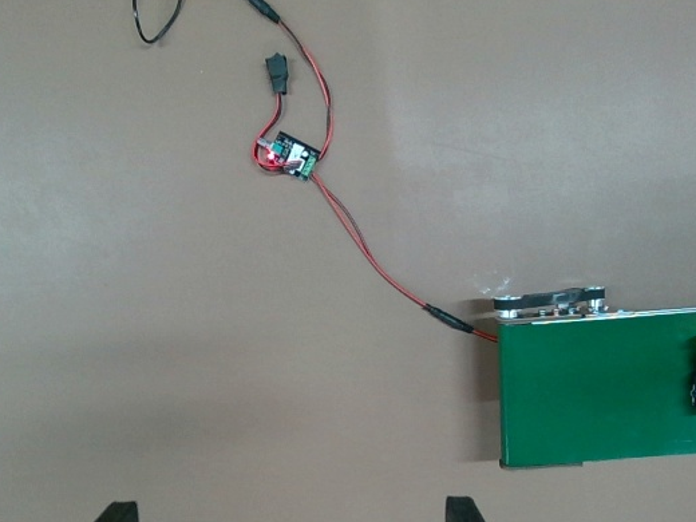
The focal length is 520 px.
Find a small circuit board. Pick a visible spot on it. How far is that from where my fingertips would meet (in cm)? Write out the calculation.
Where the fingertips would meet: pixel (295, 511), depth: about 16.4 cm
Small circuit board: pixel (289, 151), depth: about 54.7 cm
Ahead = object depth - fingertip depth = 54.7 - 16.4 = 38.3 cm
Right of the fingertips: about -3.0 cm
Down from the fingertips: about -23.4 cm
Total distance = sqrt(ahead^2 + right^2 + down^2) = sqrt(38.3^2 + (-3.0)^2 + (-23.4)^2) = 45.0 cm
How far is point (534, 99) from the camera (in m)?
0.543
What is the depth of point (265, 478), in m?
0.610
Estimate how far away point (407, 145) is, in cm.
55.2
